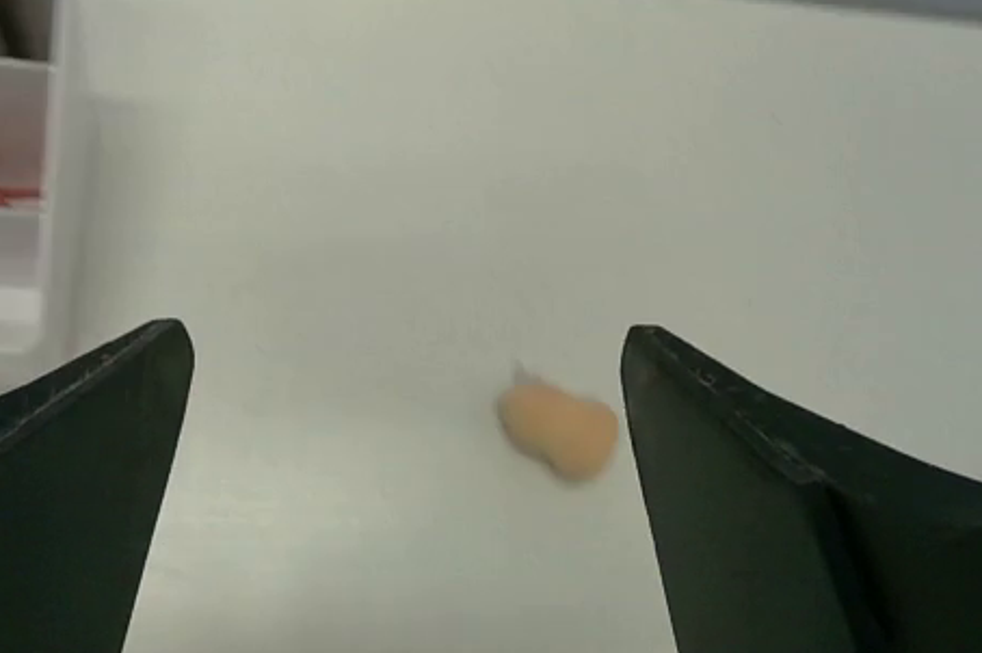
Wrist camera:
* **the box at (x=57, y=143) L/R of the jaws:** left
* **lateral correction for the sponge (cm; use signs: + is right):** 6.0
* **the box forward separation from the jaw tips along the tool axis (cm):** 14.8
